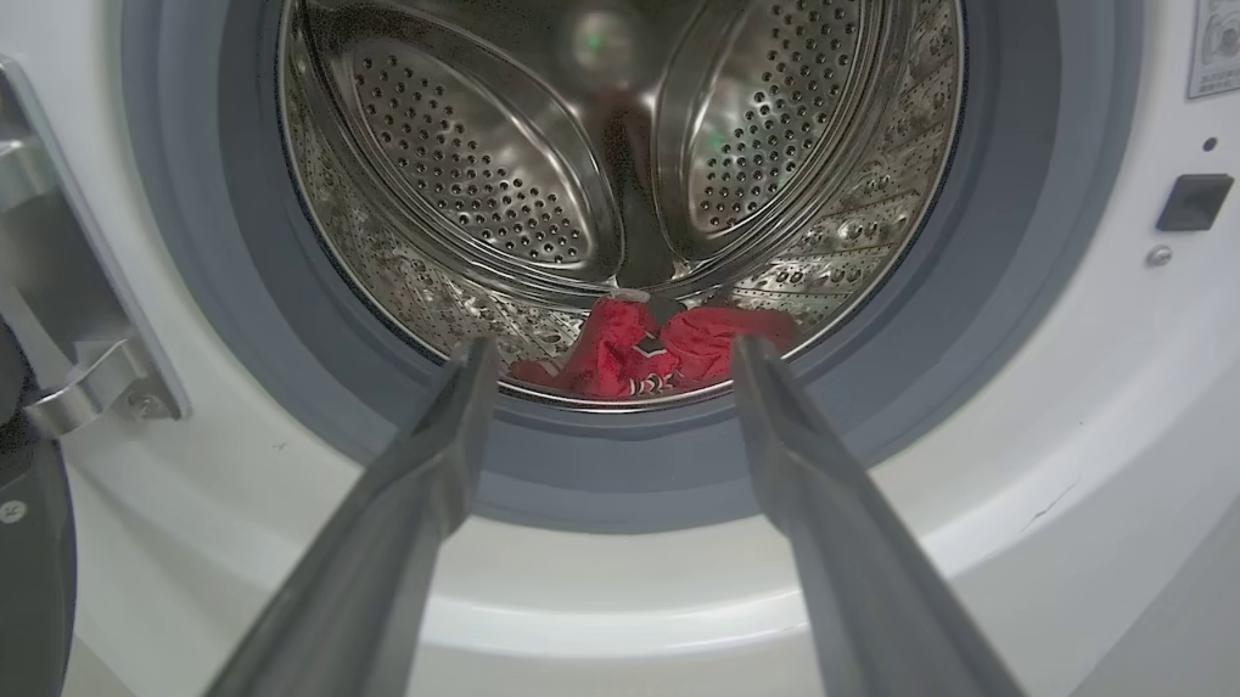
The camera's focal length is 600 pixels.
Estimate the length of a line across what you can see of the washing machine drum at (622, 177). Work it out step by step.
Actual size ≈ 33.4 cm
Endpoints: (143, 174), (1111, 181)
Size in the image = √((1111 − 143)² + (181 − 174)²) = 968 px
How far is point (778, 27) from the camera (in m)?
0.540
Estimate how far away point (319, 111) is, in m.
0.533
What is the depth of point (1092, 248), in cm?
22.9
